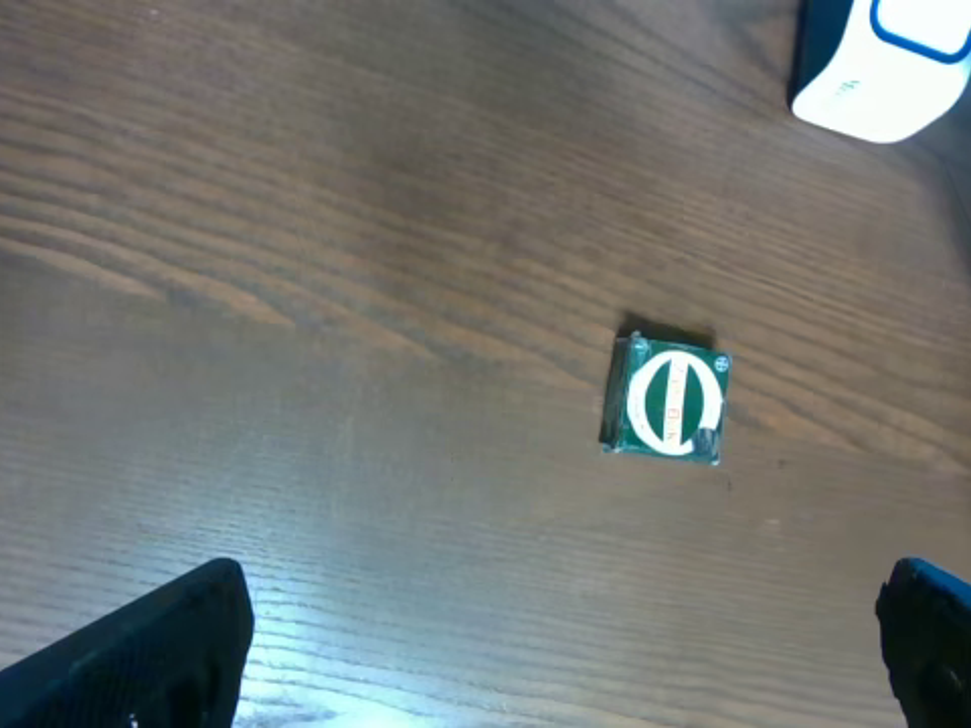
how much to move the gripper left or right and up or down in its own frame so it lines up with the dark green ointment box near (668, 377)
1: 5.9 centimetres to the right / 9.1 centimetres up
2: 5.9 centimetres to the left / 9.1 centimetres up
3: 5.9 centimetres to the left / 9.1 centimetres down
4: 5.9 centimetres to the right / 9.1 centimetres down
4
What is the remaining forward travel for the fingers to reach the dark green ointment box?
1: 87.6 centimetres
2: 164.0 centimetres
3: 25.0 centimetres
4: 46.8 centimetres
3
